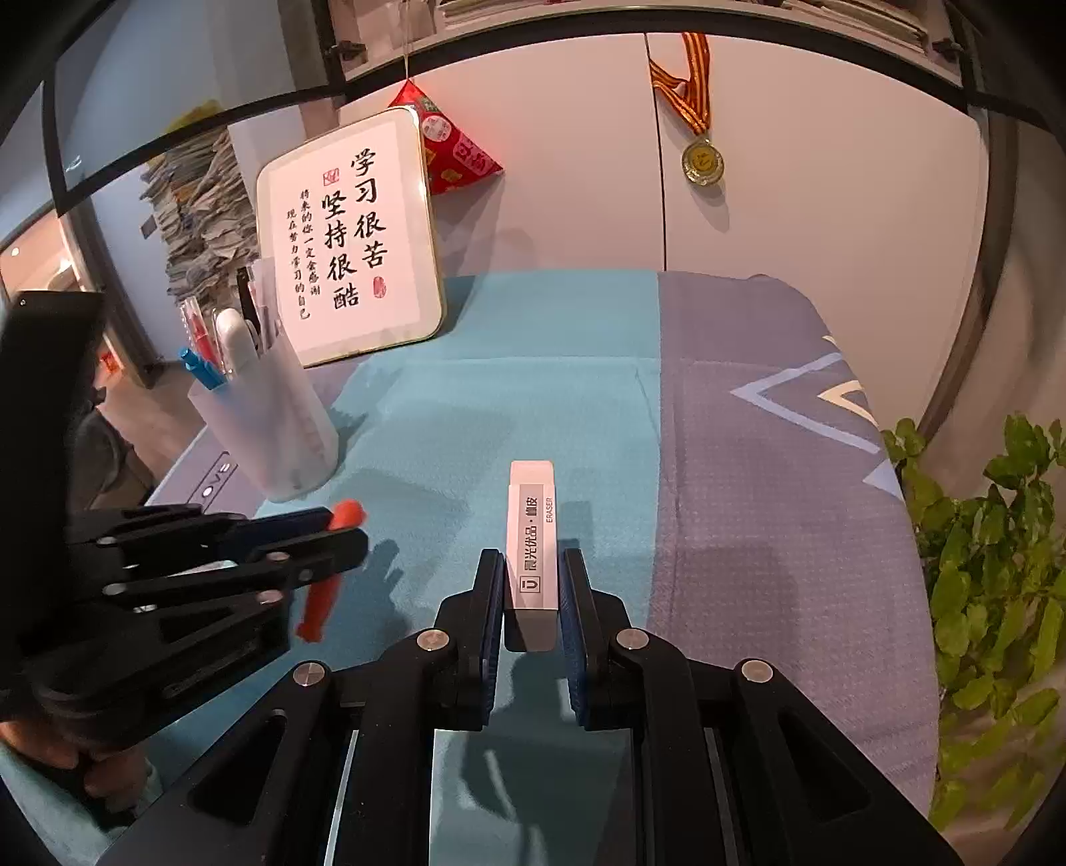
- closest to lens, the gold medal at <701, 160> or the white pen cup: white pen cup
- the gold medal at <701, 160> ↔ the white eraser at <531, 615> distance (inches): 22
